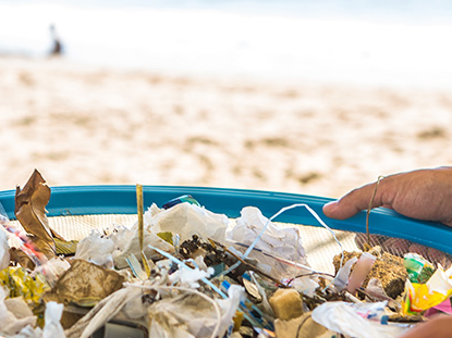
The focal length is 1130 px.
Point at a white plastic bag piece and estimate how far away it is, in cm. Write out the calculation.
Pixel: (356, 322)
Edges: (314, 309), (403, 334)
Size in pixels = √((403 - 314)² + (334 - 309)²) = 92 px
Physical size ≈ 6.0 cm
Distance = focal length · physical size / size in pixels = 1130 · 6.0 / 92 = 73.7 cm
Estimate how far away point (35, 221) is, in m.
0.872
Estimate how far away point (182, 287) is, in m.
0.748
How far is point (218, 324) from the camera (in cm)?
72.9
